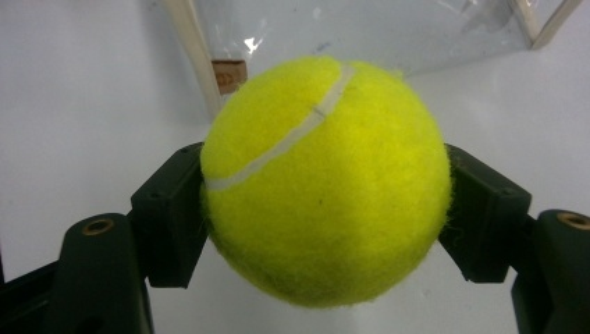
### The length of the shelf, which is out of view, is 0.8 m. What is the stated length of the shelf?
The stated length of the shelf is 0.8 m.

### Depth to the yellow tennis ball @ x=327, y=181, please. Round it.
3 in.

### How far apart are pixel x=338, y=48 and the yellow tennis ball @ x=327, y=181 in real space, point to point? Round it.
7 in.

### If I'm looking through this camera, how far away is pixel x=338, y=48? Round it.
9 in.

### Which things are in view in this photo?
In view are a yellow tennis ball, two black gripper fingers, a clear plastic item with tan edges, and a pale surface.

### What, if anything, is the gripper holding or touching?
The gripper is holding a yellow tennis ball between its two black fingers.

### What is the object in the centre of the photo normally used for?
It is normally used for playing tennis, in which it is struck with a racket.

